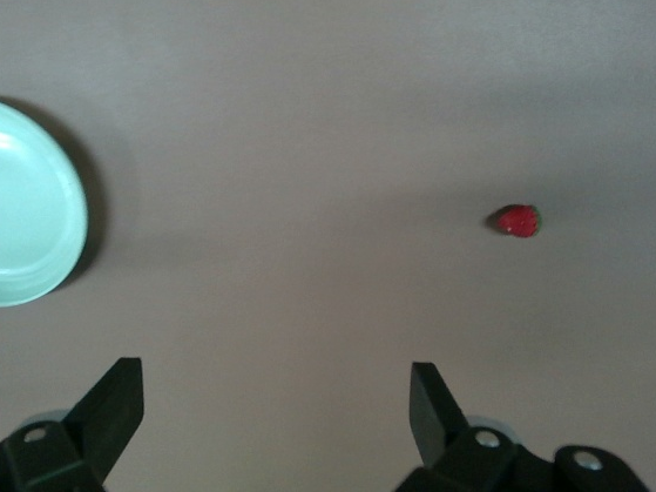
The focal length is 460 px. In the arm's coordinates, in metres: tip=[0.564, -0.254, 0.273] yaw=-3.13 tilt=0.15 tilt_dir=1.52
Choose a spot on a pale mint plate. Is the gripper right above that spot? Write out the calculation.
Pale mint plate: at (6, 201)
Where the gripper would land: (298, 210)
Gap right in the picture ≈ -0.277 m
Gap up in the picture ≈ 0.014 m
Picture right, in the arm's axes = (cos(yaw), sin(yaw)) = (cos(-3.13), sin(-3.13)) = (-1.000, -0.012)
Picture up, in the arm's axes = (-sin(yaw), cos(yaw)) = (0.012, -1.000)
Move = gap right × picture right + gap up × picture up = -0.277 × (-1.000, -0.012) + 0.014 × (0.012, -1.000) = (0.277, -0.011) m
Target = tip + move = (0.564, -0.254) + (0.277, -0.011) = (0.841, -0.265) m
Length of the move = √(0.277² + (-0.011)²) = 0.277 m
Lined up (within 0.02 m)? 0.277 ≥ 0.02, so no
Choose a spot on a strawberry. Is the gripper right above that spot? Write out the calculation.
Strawberry: at (518, 221)
Where the gripper would land: (298, 210)
Gap right in the picture ≈ 0.200 m
Gap up in the picture ≈ -0.007 m
Picture right, in the arm's axes = (cos(yaw), sin(yaw)) = (cos(-3.13), sin(-3.13)) = (-1.000, -0.012)
Picture up, in the arm's axes = (-sin(yaw), cos(yaw)) = (0.012, -1.000)
Move = gap right × picture right + gap up × picture up = 0.200 × (-1.000, -0.012) + (-0.007) × (0.012, -1.000) = (-0.200, 0.005) m
Target = tip + move = (0.564, -0.254) + (-0.200, 0.005) = (0.364, -0.249) m
Length of the move = √((-0.200)² + 0.005²) = 0.200 m
Lined up (within 0.02 m)? 0.200 ≥ 0.02, so no
